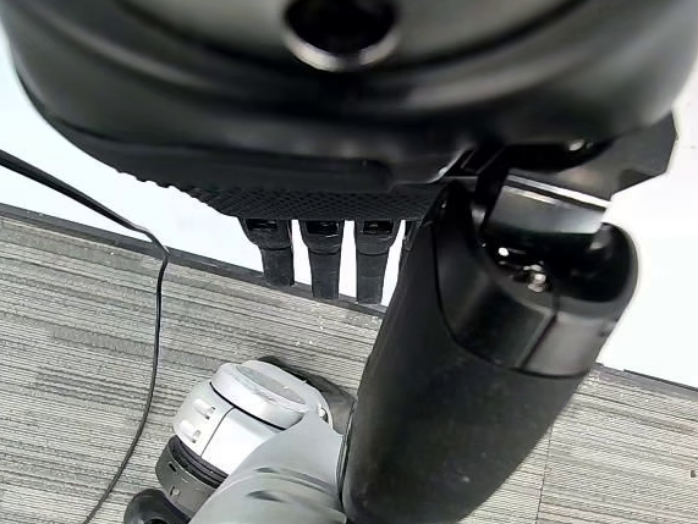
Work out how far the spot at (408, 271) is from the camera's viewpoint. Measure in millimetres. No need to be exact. 70
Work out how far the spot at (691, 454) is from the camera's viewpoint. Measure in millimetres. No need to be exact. 647
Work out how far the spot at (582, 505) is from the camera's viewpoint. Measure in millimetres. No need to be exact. 607
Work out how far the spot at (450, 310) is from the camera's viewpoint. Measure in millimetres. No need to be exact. 62
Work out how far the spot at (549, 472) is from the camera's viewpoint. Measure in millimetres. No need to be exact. 604
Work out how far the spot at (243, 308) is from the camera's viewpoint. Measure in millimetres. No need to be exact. 574
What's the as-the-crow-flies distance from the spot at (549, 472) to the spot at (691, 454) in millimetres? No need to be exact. 295
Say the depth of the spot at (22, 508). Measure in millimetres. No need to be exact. 516
